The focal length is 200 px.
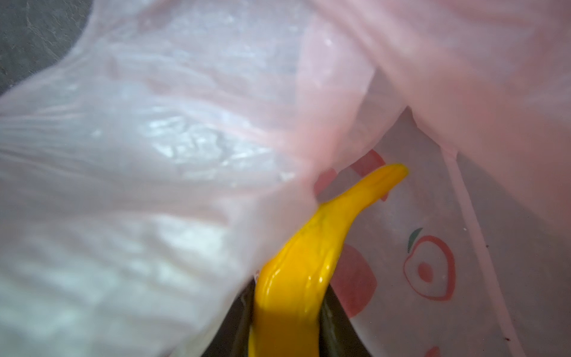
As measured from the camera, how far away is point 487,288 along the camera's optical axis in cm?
17.7

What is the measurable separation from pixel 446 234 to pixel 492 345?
3.35 inches

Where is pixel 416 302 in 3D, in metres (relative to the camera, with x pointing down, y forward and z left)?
(0.098, 0.175, -0.110)

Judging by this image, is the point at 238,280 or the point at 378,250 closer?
the point at 238,280

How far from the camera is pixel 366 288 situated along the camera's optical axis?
17.6cm

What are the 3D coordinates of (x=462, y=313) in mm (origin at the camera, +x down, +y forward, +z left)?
(105, 174, -147)

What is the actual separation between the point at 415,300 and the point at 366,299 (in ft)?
0.134

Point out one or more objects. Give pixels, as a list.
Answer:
- yellow banana (312, 247)

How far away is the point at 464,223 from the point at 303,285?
0.184 metres

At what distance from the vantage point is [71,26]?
0.205 meters

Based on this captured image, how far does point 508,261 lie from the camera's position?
0.180m

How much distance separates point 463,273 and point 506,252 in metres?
0.043

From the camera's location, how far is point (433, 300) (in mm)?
175

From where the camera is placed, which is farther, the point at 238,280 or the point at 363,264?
the point at 363,264

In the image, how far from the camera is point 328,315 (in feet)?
0.236

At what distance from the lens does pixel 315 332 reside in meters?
0.074

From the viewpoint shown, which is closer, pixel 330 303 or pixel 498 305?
pixel 330 303

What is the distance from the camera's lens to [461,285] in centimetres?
17.7
